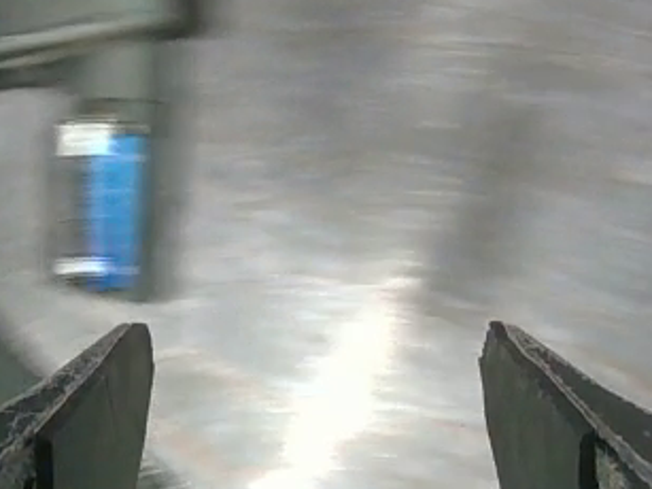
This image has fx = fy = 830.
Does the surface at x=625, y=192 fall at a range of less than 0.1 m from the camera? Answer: No
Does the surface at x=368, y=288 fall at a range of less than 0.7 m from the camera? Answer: Yes
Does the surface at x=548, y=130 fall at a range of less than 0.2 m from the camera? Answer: No
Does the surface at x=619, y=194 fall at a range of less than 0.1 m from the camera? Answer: No
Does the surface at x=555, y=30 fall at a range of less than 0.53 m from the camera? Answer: Yes
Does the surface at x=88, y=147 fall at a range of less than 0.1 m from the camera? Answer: No
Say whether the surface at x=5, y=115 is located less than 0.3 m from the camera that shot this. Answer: No
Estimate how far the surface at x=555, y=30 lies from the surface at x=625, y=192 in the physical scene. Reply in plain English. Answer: The surface at x=625, y=192 and the surface at x=555, y=30 are 0.079 m apart.
